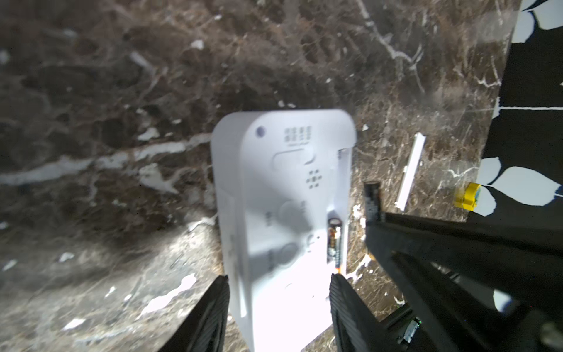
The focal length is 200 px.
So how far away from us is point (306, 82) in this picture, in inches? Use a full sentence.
From where the picture was taken, point (306, 82) is about 5.8 inches away.
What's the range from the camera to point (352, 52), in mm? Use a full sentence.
Point (352, 52) sits 169 millimetres from the camera.
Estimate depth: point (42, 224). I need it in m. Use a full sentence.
Point (42, 224) sits 0.085 metres from the camera.
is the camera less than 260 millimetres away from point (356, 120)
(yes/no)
Yes
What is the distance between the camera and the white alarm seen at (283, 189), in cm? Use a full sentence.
Along the camera's viewing axis, the white alarm seen at (283, 189) is 9.6 centimetres out.
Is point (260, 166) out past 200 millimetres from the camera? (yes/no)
No
